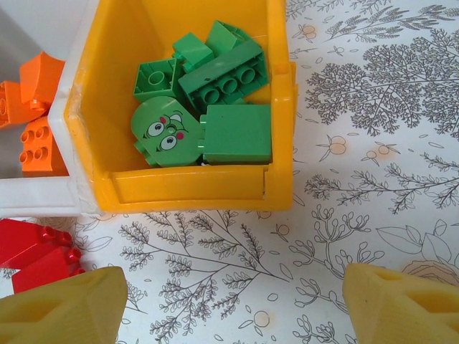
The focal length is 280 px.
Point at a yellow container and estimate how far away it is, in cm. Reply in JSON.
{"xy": [133, 32], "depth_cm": 21.0}
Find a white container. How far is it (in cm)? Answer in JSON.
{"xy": [50, 196], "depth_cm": 18.0}
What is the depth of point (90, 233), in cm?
20.7
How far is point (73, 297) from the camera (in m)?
0.070
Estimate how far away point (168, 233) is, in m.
0.196
